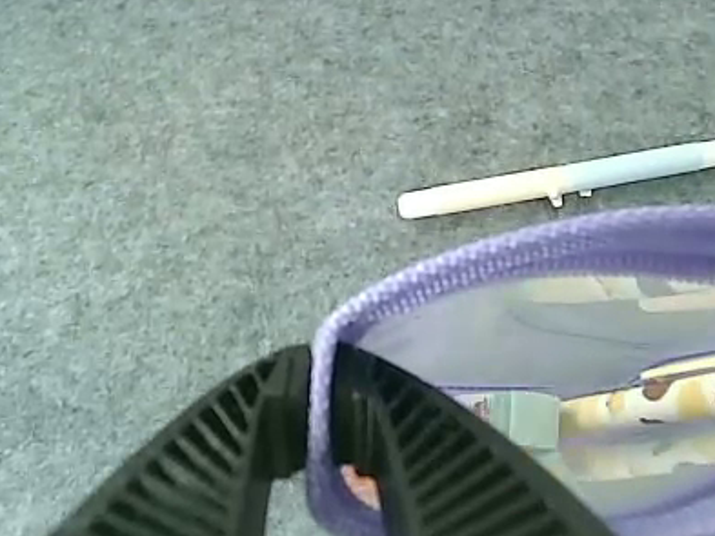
Can you measure pixel <204, 282> to the pouch at <626, 237>? Round it.
21 cm
Can you measure pixel <253, 20> to pixel <402, 191>? Round it.
10 cm
Can you measure pixel <35, 175> to pixel <130, 413>? Round it.
11 cm
Can you measure pixel <281, 248> to pixel <253, 42>? Round it.
9 cm
Which is farther from the spot the photo was taken from, the pouch at <626, 237> or pixel <35, 175>?
pixel <35, 175>
